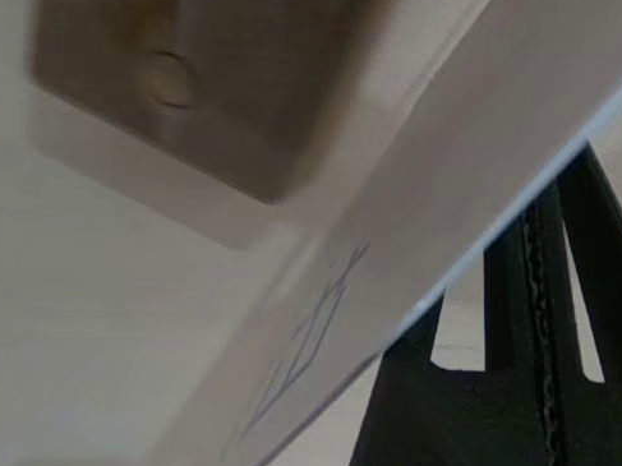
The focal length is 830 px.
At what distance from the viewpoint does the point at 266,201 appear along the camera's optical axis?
0.221 metres

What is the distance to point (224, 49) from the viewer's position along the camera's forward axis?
19.2 centimetres

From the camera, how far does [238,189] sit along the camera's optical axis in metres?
0.221

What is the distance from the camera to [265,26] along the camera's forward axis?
184 mm

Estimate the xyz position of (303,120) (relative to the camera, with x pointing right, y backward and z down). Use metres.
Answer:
(-0.002, -0.198, -0.027)

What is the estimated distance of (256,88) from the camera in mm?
197

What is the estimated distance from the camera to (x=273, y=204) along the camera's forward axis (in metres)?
0.220

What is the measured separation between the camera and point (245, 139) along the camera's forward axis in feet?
0.685

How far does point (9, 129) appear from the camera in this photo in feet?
0.764

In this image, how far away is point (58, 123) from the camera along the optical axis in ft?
0.743
